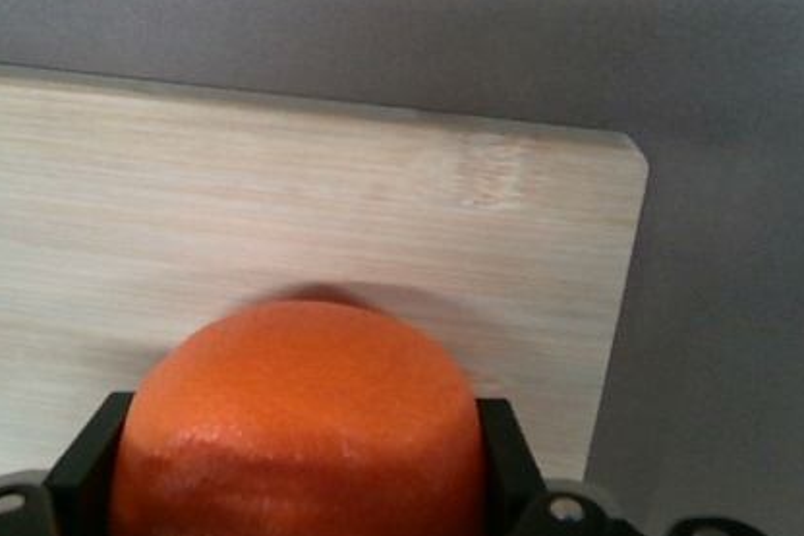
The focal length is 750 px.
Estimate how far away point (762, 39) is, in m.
0.156
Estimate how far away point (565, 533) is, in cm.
10.6
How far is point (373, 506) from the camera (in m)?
0.117
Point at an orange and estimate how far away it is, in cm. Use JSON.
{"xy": [300, 467], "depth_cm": 11.7}
